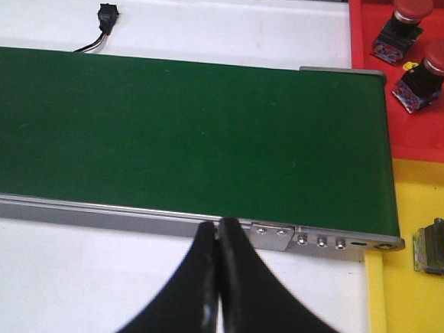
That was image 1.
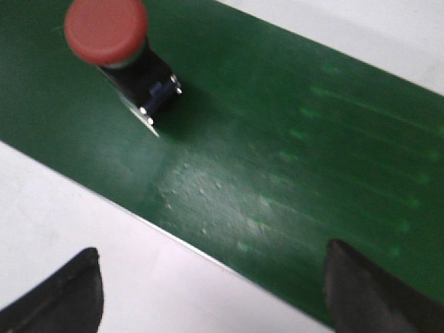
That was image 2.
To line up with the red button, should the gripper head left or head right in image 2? Left.
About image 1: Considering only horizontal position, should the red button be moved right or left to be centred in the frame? Left.
